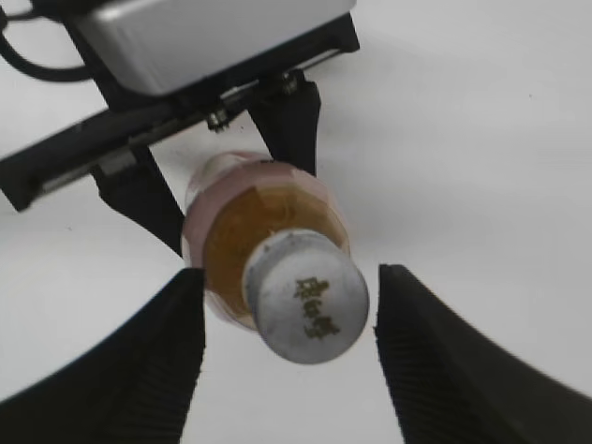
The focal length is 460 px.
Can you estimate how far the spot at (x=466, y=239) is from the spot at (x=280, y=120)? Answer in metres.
approx. 0.223 m

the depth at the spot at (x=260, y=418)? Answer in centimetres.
approx. 34.9 cm

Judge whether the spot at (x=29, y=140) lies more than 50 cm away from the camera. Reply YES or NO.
NO

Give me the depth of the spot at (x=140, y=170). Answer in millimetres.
approx. 185 mm

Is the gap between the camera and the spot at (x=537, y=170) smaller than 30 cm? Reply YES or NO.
NO

